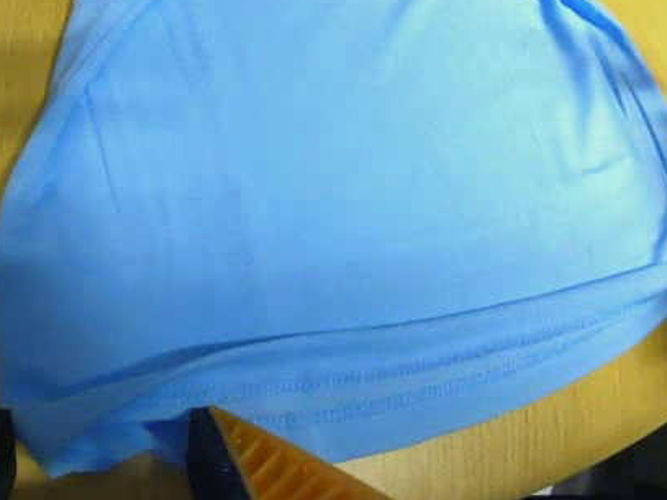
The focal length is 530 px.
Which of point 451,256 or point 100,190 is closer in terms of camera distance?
point 100,190

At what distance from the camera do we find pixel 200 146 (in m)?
0.169

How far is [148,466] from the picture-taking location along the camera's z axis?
0.137 meters

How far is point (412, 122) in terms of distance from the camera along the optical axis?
0.207 meters

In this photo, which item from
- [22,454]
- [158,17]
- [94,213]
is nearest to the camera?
[22,454]

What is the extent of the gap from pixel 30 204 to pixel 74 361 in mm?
58

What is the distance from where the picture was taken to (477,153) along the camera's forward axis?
0.215m

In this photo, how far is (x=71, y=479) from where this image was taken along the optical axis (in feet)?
0.415

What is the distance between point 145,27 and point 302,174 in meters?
0.090

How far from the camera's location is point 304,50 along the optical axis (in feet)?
0.656

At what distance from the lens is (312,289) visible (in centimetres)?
16.8

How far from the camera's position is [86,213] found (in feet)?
0.484

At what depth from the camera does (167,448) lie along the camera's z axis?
13.9cm

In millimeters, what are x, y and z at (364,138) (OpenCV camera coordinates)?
(13, -46, 195)

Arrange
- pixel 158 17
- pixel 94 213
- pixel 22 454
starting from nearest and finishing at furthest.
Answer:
pixel 22 454 < pixel 94 213 < pixel 158 17

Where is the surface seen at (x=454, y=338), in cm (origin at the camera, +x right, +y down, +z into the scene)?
(4.4, 3.4, 18.0)

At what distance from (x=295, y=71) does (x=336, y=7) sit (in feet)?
0.171

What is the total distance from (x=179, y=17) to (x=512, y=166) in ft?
0.514

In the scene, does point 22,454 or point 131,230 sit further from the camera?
point 131,230

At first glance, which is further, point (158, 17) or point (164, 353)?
point (158, 17)

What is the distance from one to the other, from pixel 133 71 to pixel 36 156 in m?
0.053

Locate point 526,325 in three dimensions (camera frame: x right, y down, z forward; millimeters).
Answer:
(78, 33, 194)

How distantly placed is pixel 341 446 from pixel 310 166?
10.5cm
